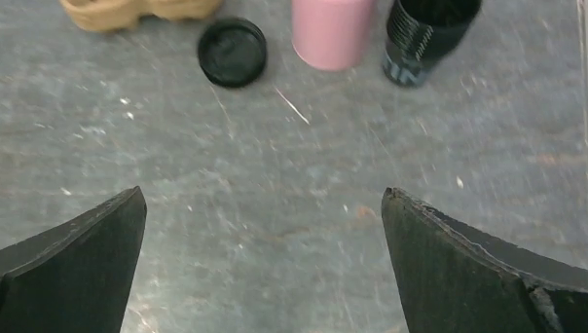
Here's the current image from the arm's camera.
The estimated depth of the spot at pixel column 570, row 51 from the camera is 0.59 metres.
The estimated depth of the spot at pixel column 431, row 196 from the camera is 0.52 metres.
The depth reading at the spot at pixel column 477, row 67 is 0.58 metres.
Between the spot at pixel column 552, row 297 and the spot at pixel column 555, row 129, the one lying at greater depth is the spot at pixel column 555, row 129.
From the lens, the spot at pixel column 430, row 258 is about 0.11 metres away.
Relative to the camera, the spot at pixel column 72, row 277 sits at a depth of 0.09 metres.
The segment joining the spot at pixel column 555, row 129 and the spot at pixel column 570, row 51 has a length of 0.13 metres.
